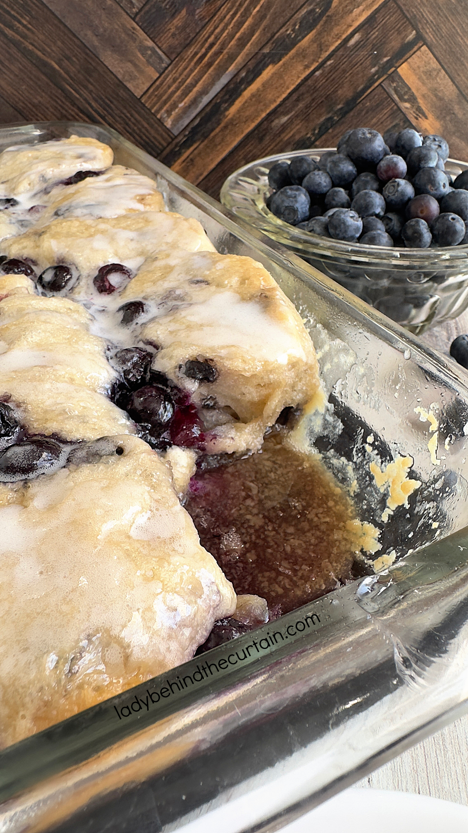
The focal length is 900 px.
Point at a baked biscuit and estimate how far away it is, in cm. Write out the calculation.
Location: (225, 342)
Edge pixels: (161, 255), (278, 415)
Apparent span = sqrt((278 - 161)^2 + (415 - 255)^2) = 198 px
Physical span ≈ 6.3 cm
Depth = focal length * physical span / apparent span = 900 * 6.3 / 198 = 28.6 cm
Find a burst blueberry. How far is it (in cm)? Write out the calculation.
Location: (151, 407)
Edge pixels: (138, 388), (165, 427)
Apparent span = sqrt((165 - 138)^2 + (427 - 388)^2) = 47 px
Physical span ≈ 1.4 cm
Depth = focal length * physical span / apparent span = 900 * 1.4 / 47 = 26.8 cm
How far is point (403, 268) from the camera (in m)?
0.356
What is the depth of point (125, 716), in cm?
16.5
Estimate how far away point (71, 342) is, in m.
0.277
